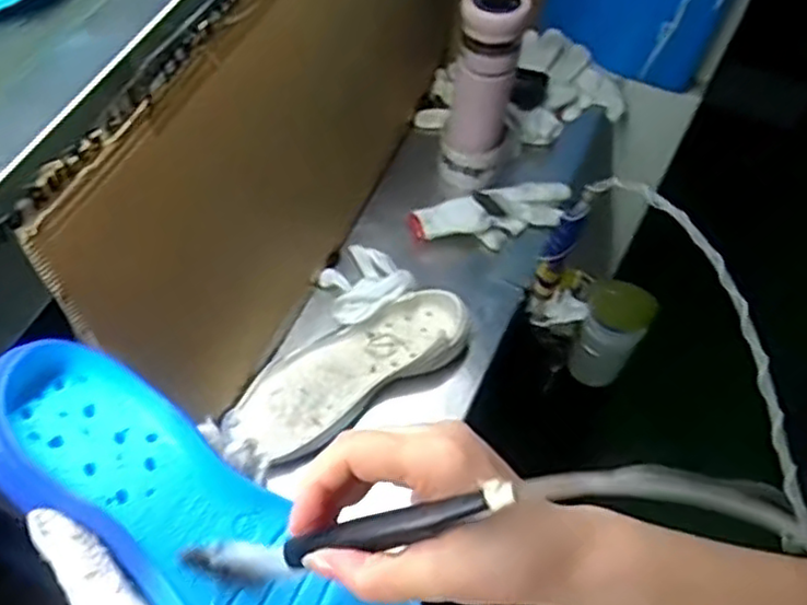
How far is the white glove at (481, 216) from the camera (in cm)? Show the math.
Opposite edges: (414, 236), (572, 193)
True size ~ 19.1 cm
Size in the image = sqrt((572 - 414)**2 + (236 - 193)**2) = 164 px
Focal length ~ 750 px
Distance = focal length * true size / size in the image = 750 * 19.1 / 164 = 87.3 cm
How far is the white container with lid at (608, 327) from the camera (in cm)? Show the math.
Opposite edges: (631, 283), (581, 383)
True size ~ 13.6 cm
Size in the image = sqrt((631 - 581)**2 + (383 - 283)**2) = 112 px
Distance = focal length * true size / size in the image = 750 * 13.6 / 112 = 91.1 cm
